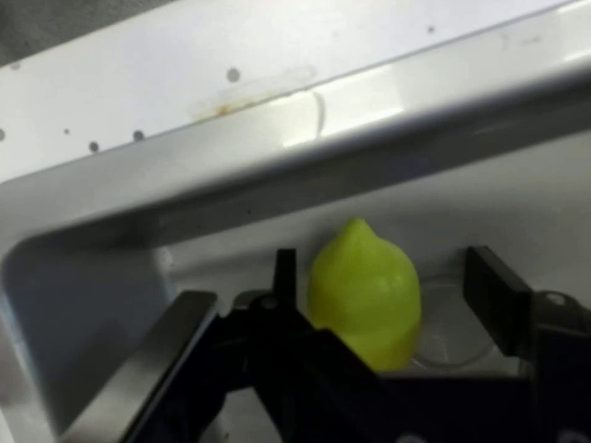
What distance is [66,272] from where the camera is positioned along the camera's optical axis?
13.3 cm

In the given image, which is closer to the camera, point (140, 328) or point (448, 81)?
point (448, 81)

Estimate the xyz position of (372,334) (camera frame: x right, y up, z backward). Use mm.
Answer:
(25, -37, -148)

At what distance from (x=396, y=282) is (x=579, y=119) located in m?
0.082

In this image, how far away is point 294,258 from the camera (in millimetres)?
146

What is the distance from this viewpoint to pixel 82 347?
13.6 cm

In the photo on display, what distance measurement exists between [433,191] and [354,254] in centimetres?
3.9

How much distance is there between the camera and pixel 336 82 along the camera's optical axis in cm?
9.5

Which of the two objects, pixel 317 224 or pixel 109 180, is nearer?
pixel 109 180

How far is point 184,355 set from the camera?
0.099 metres

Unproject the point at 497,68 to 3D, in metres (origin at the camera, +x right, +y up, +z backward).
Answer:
(0.041, 0.031, -0.091)

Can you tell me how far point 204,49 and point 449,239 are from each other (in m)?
0.110

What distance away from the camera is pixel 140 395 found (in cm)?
8.8

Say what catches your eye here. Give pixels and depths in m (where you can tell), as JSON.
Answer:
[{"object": "lemon toy", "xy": [365, 293], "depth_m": 0.145}, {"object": "round drain", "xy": [455, 330]}, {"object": "grey sink", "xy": [101, 187], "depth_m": 0.107}, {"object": "white speckled counter", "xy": [101, 93], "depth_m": 0.099}]

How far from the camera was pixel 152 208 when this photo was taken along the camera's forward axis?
11.1 cm

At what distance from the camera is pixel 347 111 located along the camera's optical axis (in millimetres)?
96

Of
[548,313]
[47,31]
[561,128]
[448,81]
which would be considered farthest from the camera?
[47,31]

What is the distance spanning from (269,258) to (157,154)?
7.9 centimetres
